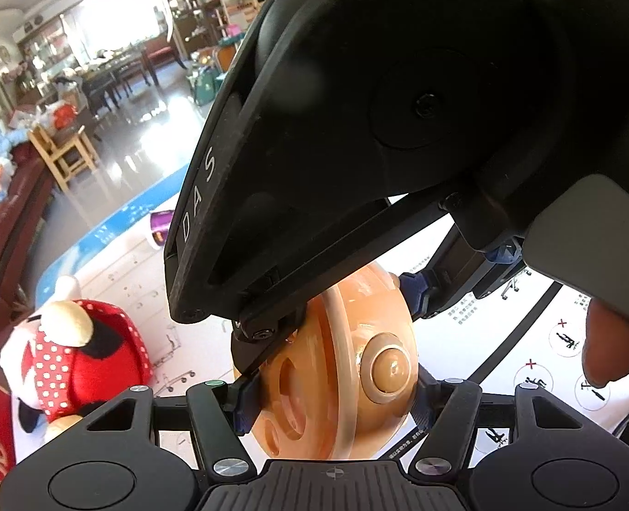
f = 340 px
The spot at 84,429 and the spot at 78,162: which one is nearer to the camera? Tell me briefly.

The spot at 84,429 is in front.

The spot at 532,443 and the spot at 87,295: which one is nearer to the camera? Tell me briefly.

The spot at 532,443 is in front.

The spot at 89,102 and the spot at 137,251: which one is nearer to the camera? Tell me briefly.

The spot at 137,251 is in front.

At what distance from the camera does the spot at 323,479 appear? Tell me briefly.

Maybe 5.4cm.

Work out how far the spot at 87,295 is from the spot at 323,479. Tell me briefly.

Straight line: 45.1cm.

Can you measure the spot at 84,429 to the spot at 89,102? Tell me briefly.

Somewhere around 487.1cm.

